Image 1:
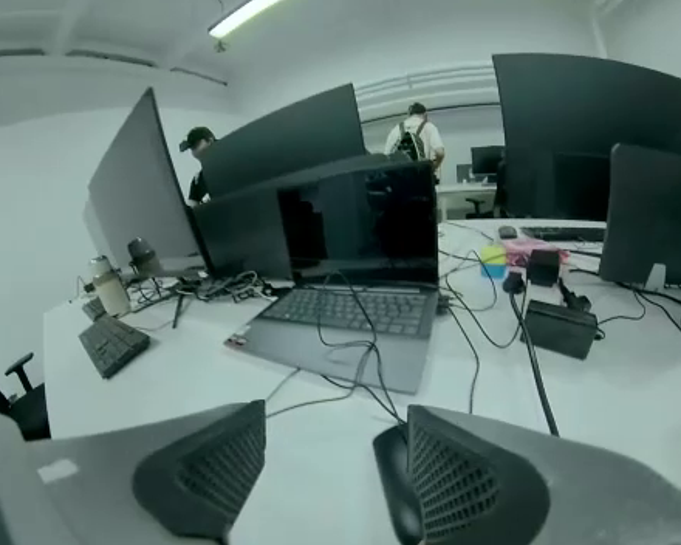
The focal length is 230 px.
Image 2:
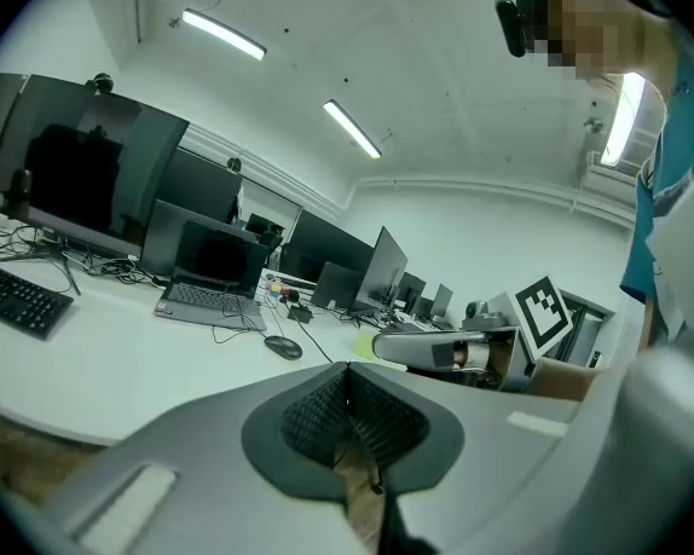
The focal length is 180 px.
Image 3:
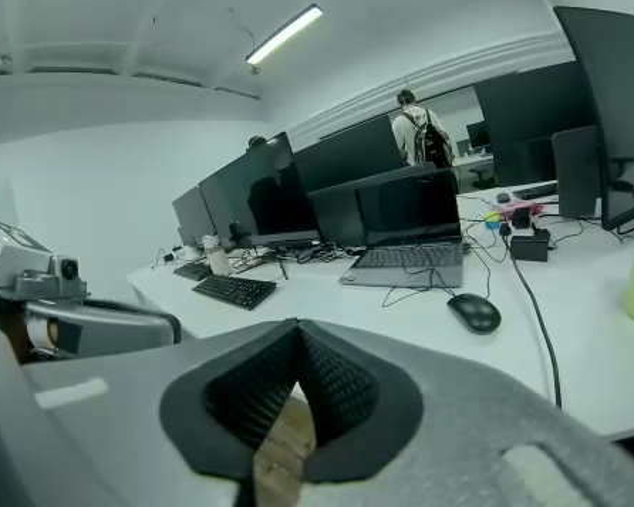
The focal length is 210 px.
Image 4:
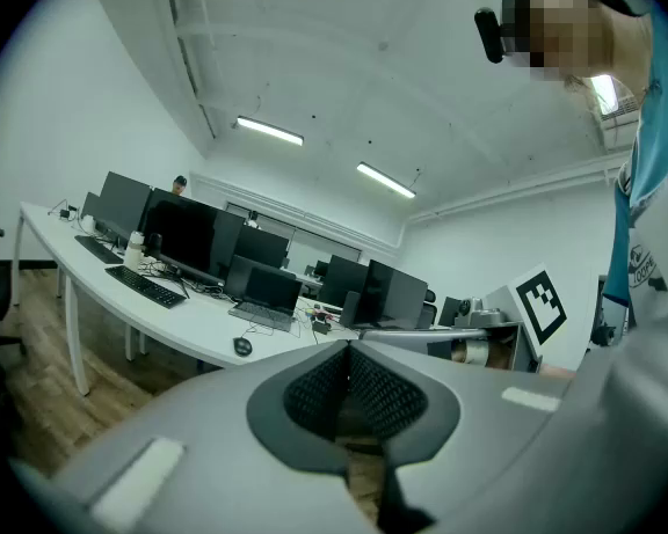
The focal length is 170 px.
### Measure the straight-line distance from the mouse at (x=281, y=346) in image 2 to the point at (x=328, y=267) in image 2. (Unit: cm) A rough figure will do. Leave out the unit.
54

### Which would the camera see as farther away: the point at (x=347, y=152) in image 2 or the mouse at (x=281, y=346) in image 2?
point at (x=347, y=152) in image 2

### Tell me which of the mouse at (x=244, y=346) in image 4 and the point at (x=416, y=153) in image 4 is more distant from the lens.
point at (x=416, y=153) in image 4

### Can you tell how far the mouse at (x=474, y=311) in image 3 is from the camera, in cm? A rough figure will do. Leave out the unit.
32

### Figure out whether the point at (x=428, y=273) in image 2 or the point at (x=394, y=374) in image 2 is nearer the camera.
point at (x=394, y=374) in image 2

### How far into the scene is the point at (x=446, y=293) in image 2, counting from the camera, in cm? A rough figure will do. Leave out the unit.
202

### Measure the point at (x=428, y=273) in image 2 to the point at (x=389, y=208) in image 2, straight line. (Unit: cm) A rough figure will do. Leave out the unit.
146

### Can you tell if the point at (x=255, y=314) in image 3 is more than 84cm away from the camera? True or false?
False

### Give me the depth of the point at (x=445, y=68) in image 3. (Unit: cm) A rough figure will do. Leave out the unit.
195

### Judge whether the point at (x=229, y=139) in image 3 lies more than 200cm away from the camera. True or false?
True

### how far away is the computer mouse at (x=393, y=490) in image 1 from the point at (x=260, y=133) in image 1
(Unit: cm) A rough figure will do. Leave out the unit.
81

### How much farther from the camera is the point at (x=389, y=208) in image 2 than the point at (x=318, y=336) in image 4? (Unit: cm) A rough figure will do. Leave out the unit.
237

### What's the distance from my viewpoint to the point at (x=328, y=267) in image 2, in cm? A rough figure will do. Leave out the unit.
92

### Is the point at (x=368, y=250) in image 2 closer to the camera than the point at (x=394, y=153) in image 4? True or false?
True

